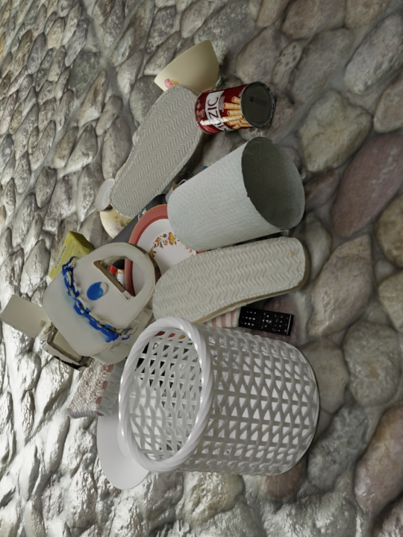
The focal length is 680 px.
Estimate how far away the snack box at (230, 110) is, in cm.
109.0
